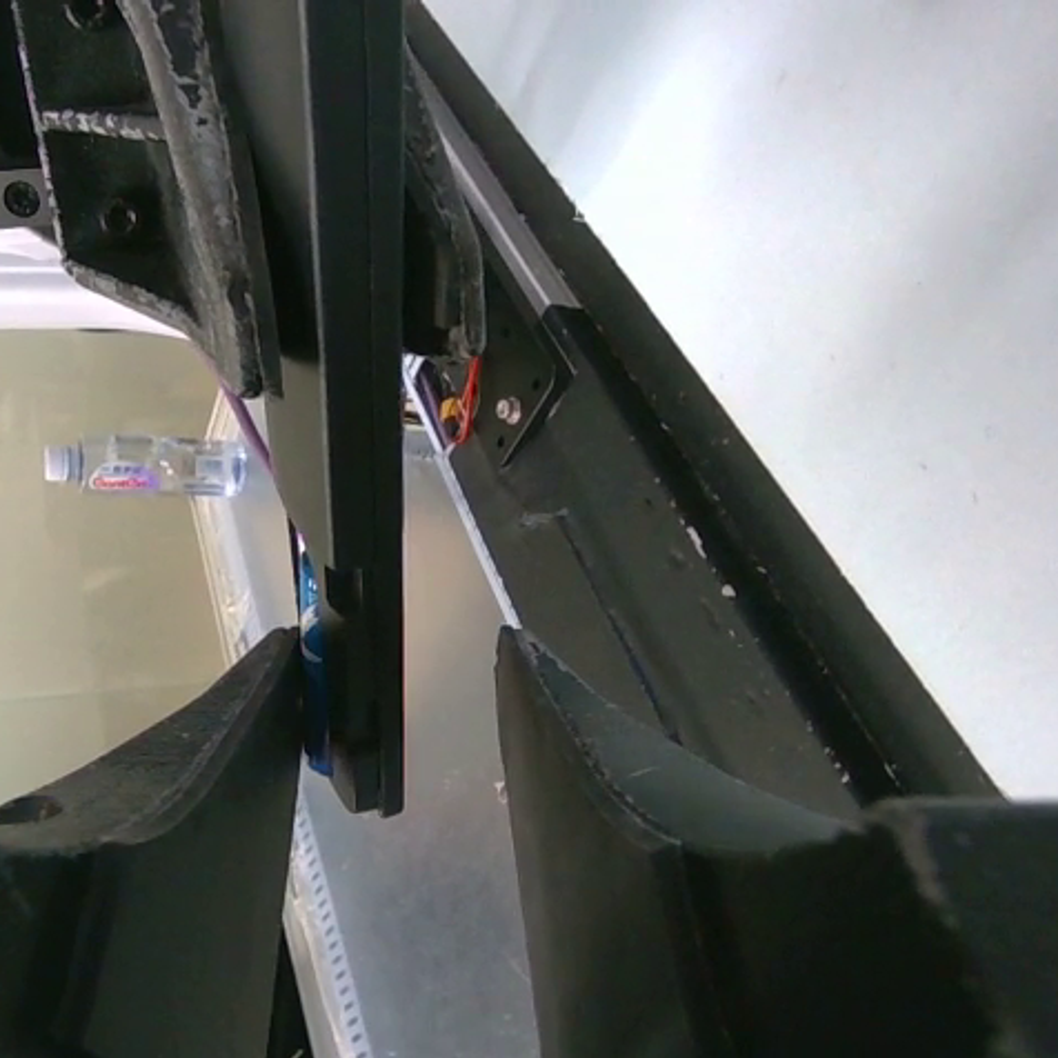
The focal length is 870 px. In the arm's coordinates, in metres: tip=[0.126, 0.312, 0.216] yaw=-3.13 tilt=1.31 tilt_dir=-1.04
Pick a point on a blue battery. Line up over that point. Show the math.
Blue battery: pixel (314, 650)
Spot straight below the gripper: (1032, 629)
Gap right in the image ≈ 0.017 m, ignoring height (the point only appears left of the landing spot because of the viewpoint)
Gap up in the image ≈ -0.001 m
Image right, in the arm's axes = (cos(yaw), sin(yaw)) = (cos(-3.13), sin(-3.13)) = (-1.000, -0.012)
Image up, in the arm's axes = (-sin(yaw), cos(yaw)) = (0.012, -1.000)
Move = gap right * image right + gap up * image up = 0.017 * (-1.000, -0.012) + (-0.001) * (0.012, -1.000) = (-0.017, 0.001) m
Target = tip + move = (0.126, 0.312) + (-0.017, 0.001) = (0.109, 0.313) m
Distance to move = sqrt((-0.017)^2 + 0.001^2) = 0.017 m
Lined up to begin with (within 0.02 m)? 0.017 < 0.02, so yes
